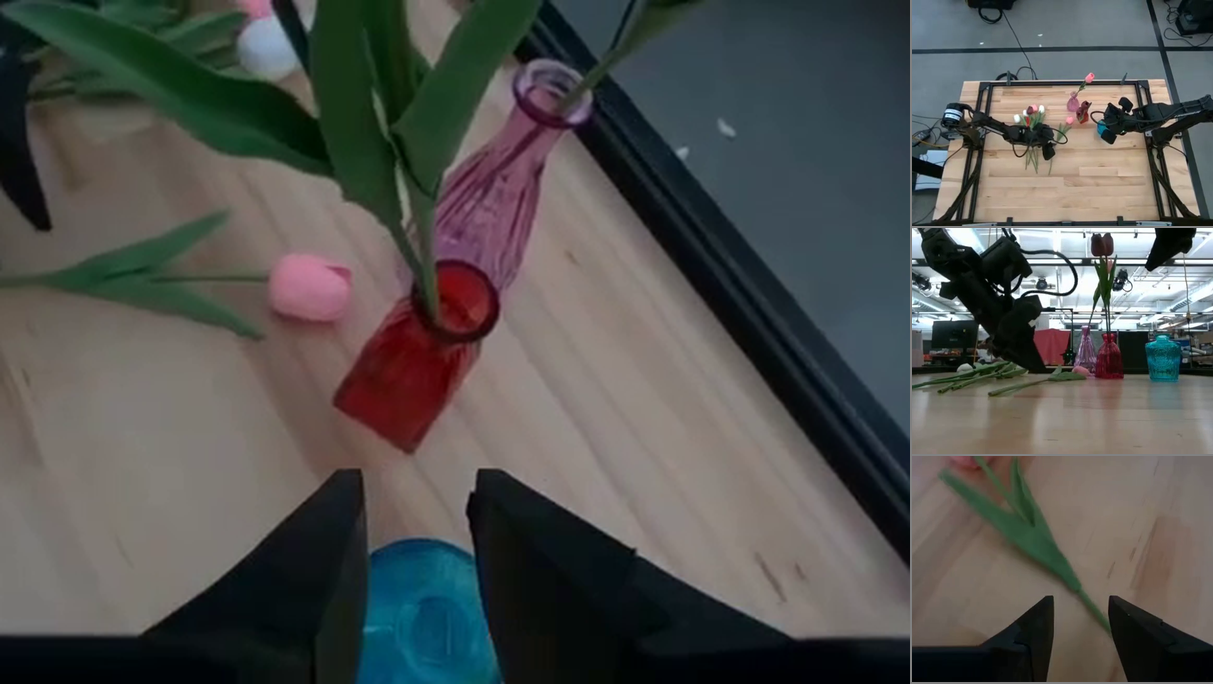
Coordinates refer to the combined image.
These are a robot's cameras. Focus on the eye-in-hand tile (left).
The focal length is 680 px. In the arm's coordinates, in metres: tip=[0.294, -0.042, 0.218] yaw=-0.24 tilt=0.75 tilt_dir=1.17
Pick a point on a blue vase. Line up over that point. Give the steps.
Blue vase: pixel (426, 636)
Where the gripper would land: (310, 600)
Error right in the picture ≈ 0.035 m
Error up in the picture ≈ -0.018 m
Picture right, in the arm's axes = (cos(yaw), sin(yaw)) = (cos(-0.24), sin(-0.24)) = (0.971, -0.238)
Picture up, in the arm's axes = (-sin(yaw), cos(yaw)) = (0.238, 0.971)
Move = error right × picture right + error up × picture up = 0.035 × (0.971, -0.238) + (-0.018) × (0.238, 0.971) = (0.030, -0.026) m
Goal = tip + move = (0.294, -0.042) + (0.030, -0.026) = (0.324, -0.068) m
Length of the move = √(0.030² + (-0.026)²) = 0.040 m
Lined up before the move (within 0.02 m)? 0.040 ≥ 0.02, so no
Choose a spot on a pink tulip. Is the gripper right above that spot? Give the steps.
Pink tulip: pixel (310, 286)
Where the gripper would land: (310, 600)
Error right in the picture ≈ -0.006 m
Error up in the picture ≈ 0.155 m
Picture right, in the arm's axes = (cos(yaw), sin(yaw)) = (cos(-0.24), sin(-0.24)) = (0.971, -0.238)
Picture up, in the arm's axes = (-sin(yaw), cos(yaw)) = (0.238, 0.971)
Move = error right × picture right + error up × picture up = -0.006 × (0.971, -0.238) + 0.155 × (0.238, 0.971) = (0.031, 0.152) m
Goal = tip + move = (0.294, -0.042) + (0.031, 0.152) = (0.325, 0.110) m
Length of the move = √(0.031² + 0.152²) = 0.155 m
Lined up (within 0.02 m)? 0.155 ≥ 0.02, so no
